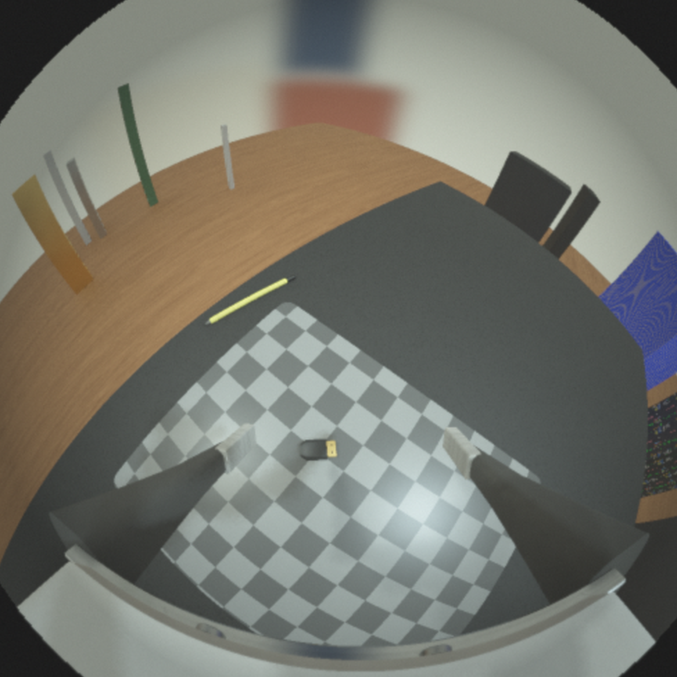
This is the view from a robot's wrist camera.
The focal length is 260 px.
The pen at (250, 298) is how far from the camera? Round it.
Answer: 34 centimeters
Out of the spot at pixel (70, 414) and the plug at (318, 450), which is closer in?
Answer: the plug at (318, 450)
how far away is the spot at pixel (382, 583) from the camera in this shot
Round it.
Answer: 17 centimeters
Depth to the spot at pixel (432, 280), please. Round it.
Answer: 40 centimeters
